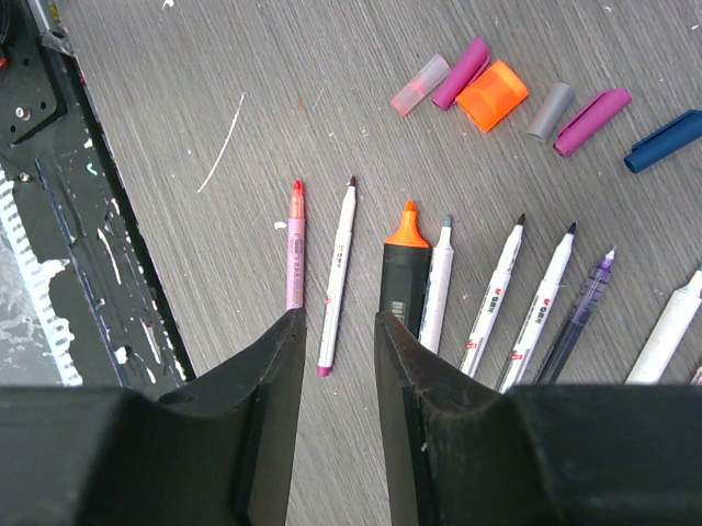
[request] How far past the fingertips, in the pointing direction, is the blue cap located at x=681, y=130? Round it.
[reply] approx. 11cm
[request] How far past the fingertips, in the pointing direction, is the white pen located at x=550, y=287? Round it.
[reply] approx. 7cm
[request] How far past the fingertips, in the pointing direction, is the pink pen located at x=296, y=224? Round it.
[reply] approx. 13cm
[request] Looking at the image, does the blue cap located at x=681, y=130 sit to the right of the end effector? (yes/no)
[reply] yes
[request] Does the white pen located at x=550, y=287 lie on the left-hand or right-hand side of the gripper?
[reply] right
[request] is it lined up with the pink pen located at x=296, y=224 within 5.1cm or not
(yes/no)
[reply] no
